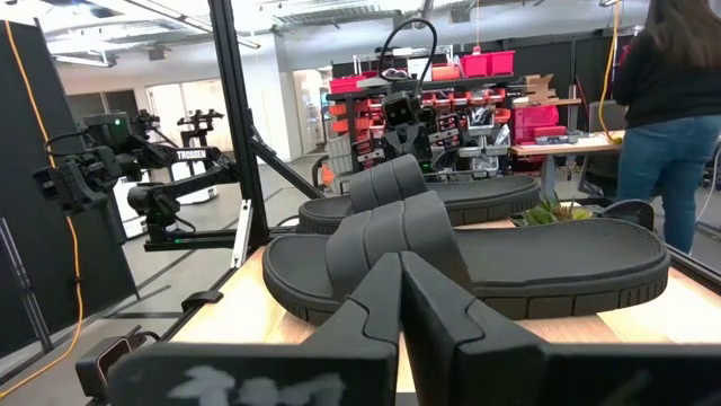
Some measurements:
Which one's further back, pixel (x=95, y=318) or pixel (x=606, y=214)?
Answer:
pixel (x=95, y=318)
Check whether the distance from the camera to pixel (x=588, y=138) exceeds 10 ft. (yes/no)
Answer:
no
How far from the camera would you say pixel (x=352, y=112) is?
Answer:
approximately 8.6 ft
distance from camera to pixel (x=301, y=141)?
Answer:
approximately 16.6 ft
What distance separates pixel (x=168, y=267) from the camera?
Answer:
approximately 9.3 ft
